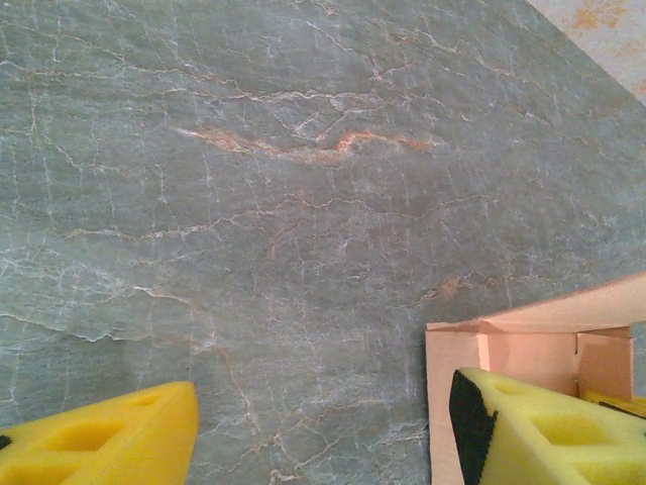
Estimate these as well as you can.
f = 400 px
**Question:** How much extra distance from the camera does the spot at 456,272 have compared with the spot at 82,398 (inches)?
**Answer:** 4.6

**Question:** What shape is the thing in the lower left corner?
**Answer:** A tapered wedge

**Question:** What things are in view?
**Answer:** Open cardboard box, two yellow gripper fingers, grey veined surface

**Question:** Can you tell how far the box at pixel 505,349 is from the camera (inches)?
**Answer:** 10.0

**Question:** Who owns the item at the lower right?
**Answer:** Can't tell from the photo

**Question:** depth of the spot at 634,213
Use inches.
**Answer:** 16.7

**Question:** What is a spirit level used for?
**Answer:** It is used to check whether a surface is level or upright.

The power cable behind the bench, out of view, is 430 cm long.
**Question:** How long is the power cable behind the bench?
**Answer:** The power cable is 430 cm long.

